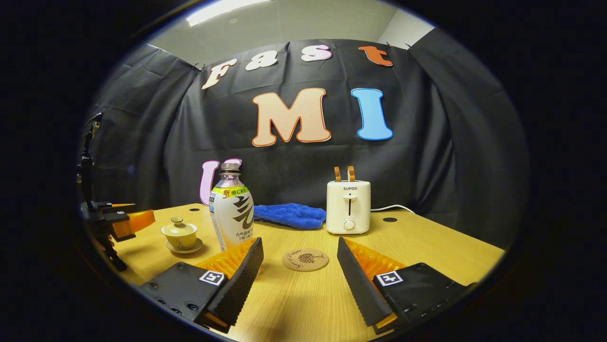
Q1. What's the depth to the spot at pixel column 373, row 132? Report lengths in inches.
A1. 22.4 in.

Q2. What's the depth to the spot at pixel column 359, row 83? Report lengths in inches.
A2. 22.7 in.

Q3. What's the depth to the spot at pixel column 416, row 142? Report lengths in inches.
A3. 20.4 in.

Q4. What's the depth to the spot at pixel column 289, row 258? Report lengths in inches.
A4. 10.4 in.

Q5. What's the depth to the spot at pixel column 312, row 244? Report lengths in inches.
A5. 13.4 in.

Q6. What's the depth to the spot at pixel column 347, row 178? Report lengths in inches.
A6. 23.8 in.

